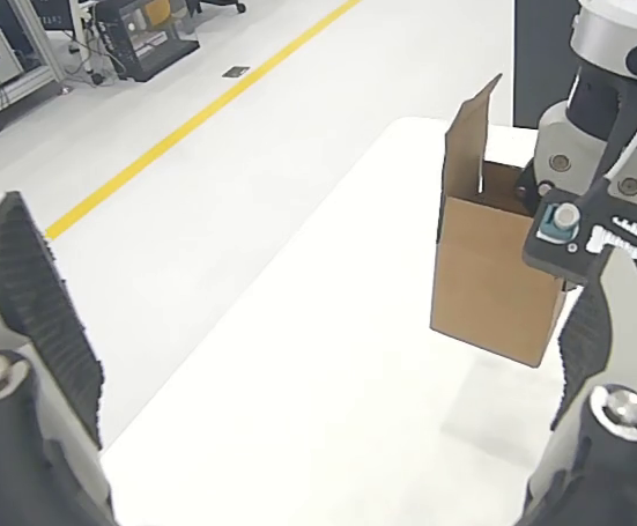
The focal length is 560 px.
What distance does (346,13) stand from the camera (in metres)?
3.169

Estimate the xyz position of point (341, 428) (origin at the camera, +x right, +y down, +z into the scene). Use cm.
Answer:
(2.2, 15.5, 53.2)

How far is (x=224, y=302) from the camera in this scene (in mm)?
1636

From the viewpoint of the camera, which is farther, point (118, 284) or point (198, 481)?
point (118, 284)

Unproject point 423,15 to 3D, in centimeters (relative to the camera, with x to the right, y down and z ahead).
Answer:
(57.6, -134.5, 291.3)

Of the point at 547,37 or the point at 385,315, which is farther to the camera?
the point at 547,37

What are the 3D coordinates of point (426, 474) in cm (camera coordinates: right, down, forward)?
(9.1, 17.9, 48.2)

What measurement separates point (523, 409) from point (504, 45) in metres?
2.386

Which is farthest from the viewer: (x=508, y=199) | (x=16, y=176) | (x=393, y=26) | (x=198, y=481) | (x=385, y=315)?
(x=393, y=26)

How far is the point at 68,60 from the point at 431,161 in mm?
3198

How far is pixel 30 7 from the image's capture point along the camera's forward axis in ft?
9.264

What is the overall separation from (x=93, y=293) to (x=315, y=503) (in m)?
1.482

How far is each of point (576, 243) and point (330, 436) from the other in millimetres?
347

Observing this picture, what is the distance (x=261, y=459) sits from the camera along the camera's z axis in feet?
1.717

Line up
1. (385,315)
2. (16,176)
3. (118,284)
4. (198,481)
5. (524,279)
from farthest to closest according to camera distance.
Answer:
(16,176), (118,284), (385,315), (198,481), (524,279)

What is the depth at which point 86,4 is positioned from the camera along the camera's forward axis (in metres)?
2.969

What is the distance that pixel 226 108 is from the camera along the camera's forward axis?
255.7 centimetres

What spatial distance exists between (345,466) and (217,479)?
11.8 centimetres

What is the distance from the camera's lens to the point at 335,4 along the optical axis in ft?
10.874

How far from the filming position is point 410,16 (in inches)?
115.22

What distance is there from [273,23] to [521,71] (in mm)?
2293

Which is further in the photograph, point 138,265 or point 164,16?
point 164,16

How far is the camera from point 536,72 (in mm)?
1335
